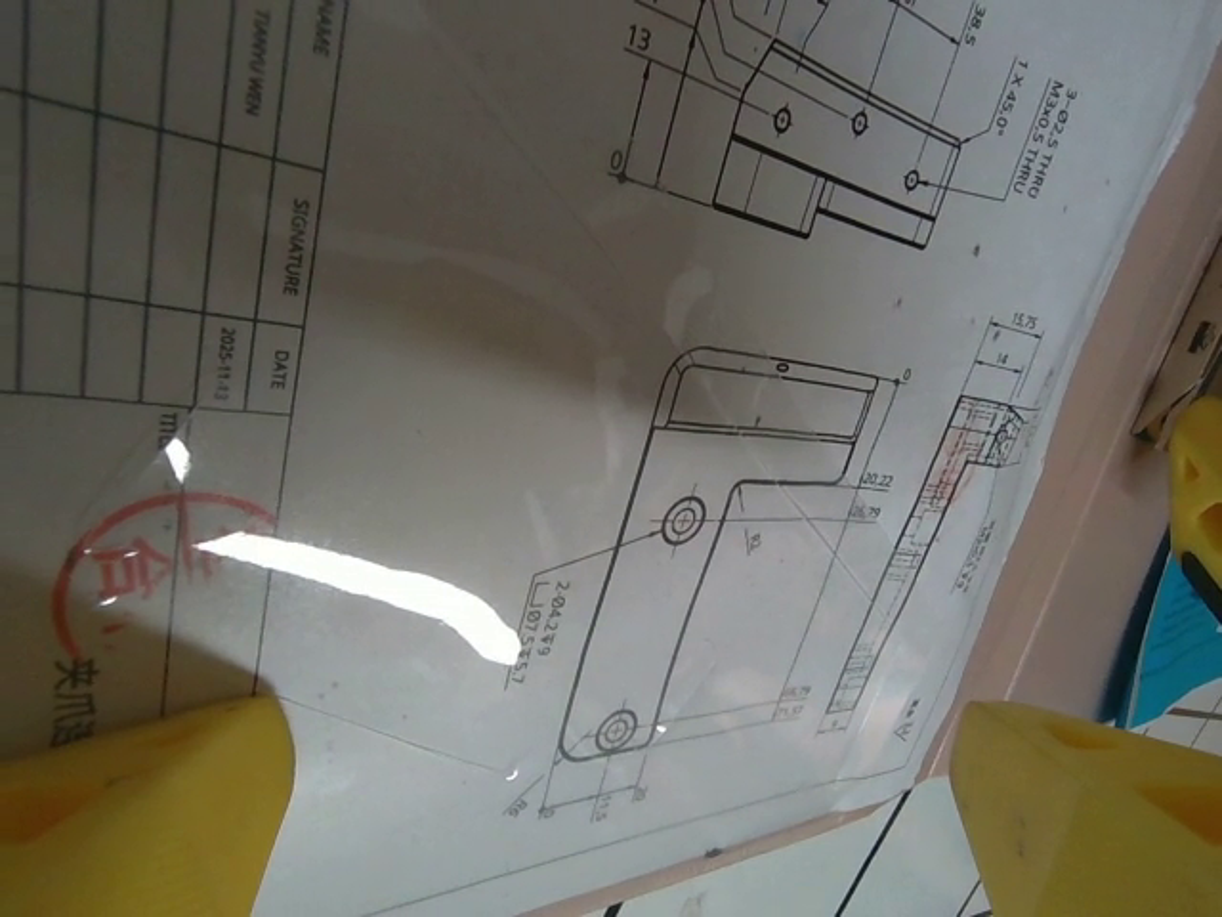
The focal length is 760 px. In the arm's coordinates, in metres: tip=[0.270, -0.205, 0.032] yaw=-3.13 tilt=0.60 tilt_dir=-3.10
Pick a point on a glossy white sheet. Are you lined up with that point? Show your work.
Glossy white sheet: pixel (573, 383)
Spot straight below the gripper: (530, 641)
Offset right in the picture ≈ 0.007 m
Offset up in the picture ≈ 0.039 m
Picture right, in the arm's axes = (cos(yaw), sin(yaw)) = (cos(-3.13), sin(-3.13)) = (-1.000, -0.012)
Picture up, in the arm's axes = (-sin(yaw), cos(yaw)) = (0.012, -1.000)
Move = offset right × picture right + offset up × picture up = 0.007 × (-1.000, -0.012) + 0.039 × (0.012, -1.000) = (-0.007, -0.039) m
New position = tip + move = (0.270, -0.205) + (-0.007, -0.039) = (0.263, -0.244) m
Distance to move = √((-0.007)² + (-0.039)²) = 0.040 m
Lined up (within 0.02 m)? 0.040 ≥ 0.02, so no
